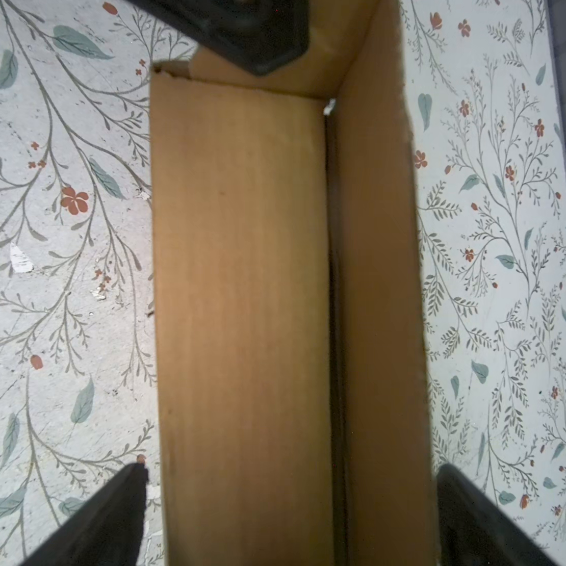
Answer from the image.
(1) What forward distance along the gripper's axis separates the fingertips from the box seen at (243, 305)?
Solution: 0.022 m
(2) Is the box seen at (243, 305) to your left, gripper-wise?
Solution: yes
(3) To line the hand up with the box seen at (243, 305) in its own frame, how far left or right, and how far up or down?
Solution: left by 0.015 m, up by 0.040 m
